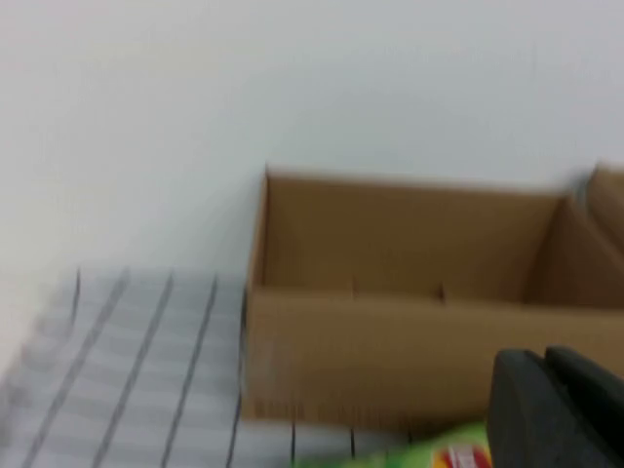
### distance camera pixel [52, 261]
About 66.9 centimeters from the camera.

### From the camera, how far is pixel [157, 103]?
It's about 56.7 centimeters away.

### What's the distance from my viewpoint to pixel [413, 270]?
The depth is 65.8 centimeters.

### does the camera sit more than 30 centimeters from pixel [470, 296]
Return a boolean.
True

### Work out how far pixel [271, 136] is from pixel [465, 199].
Just about 20.9 centimeters.

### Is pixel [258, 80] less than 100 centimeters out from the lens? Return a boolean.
True

